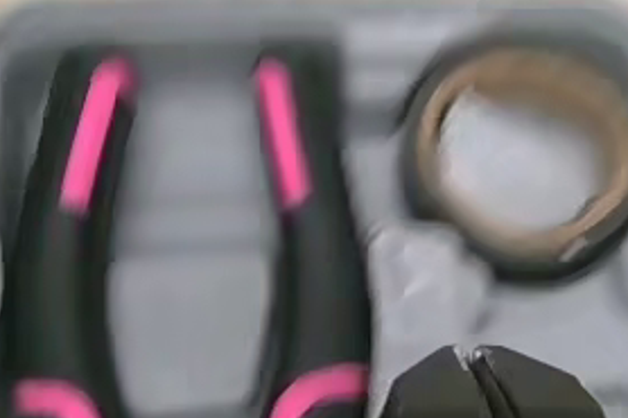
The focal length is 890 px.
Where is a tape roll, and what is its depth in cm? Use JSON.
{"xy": [552, 82], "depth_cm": 15.9}
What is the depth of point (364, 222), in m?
0.154
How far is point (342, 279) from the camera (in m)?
0.135
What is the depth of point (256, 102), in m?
0.160
